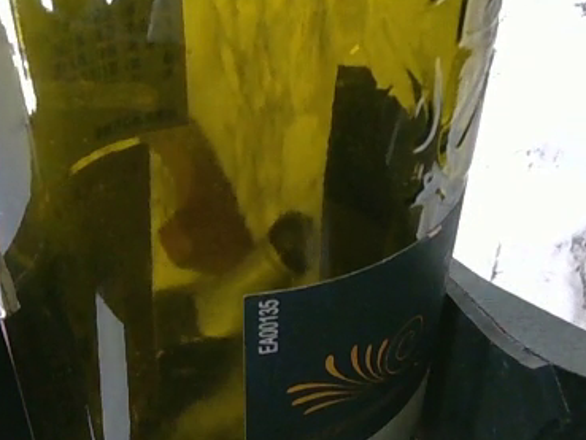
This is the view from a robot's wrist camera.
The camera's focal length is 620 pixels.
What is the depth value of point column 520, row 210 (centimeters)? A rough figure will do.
25 centimeters
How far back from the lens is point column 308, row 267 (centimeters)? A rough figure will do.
7 centimeters
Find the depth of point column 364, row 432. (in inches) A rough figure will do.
3 inches
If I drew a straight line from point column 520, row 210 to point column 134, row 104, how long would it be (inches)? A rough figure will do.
9 inches
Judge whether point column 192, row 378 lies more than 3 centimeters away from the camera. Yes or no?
Yes
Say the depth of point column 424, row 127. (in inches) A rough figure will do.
3 inches
